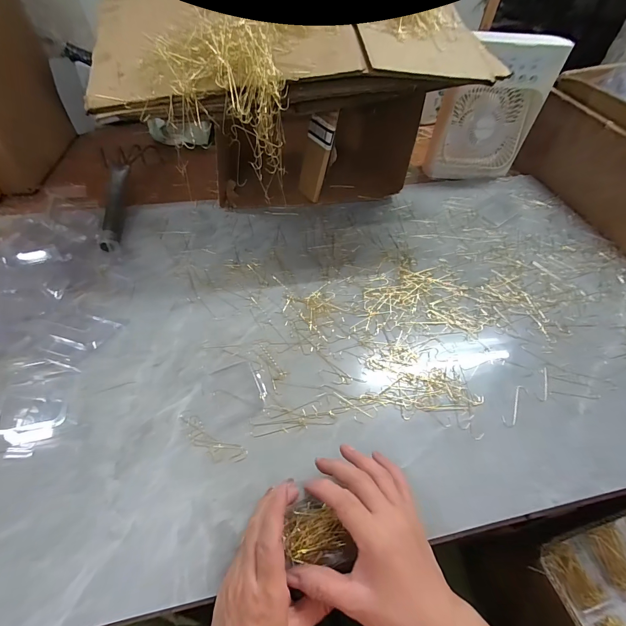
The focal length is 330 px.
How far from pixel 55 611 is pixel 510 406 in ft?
1.622

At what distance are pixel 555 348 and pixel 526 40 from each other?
545mm

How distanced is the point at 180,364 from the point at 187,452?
113 millimetres

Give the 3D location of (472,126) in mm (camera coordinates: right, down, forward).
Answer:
(346, -406, 719)

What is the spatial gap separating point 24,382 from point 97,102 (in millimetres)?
341

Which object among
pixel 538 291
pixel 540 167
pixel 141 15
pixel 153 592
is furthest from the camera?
pixel 540 167

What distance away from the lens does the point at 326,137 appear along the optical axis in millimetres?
579

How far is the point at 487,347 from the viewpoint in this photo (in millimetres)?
465

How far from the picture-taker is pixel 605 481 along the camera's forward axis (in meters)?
0.367

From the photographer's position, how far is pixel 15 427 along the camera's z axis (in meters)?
0.361

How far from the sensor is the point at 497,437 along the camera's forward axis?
383 millimetres

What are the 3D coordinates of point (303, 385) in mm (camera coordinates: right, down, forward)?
(-12, 90, 409)

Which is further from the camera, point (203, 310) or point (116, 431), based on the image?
point (203, 310)

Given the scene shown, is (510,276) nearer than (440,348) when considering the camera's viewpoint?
No

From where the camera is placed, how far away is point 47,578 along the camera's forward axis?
28.8 centimetres

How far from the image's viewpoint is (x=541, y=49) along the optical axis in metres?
0.585

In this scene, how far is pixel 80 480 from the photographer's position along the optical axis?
337 mm

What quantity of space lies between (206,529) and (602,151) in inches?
35.48

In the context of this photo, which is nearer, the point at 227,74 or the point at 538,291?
the point at 227,74

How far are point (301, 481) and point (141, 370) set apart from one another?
0.241m

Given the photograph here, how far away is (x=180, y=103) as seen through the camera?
15.40 inches

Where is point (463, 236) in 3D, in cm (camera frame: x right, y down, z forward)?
(28.3, -14.4, 62.4)

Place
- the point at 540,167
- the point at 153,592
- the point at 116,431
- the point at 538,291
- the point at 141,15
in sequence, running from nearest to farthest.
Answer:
the point at 153,592 → the point at 116,431 → the point at 141,15 → the point at 538,291 → the point at 540,167
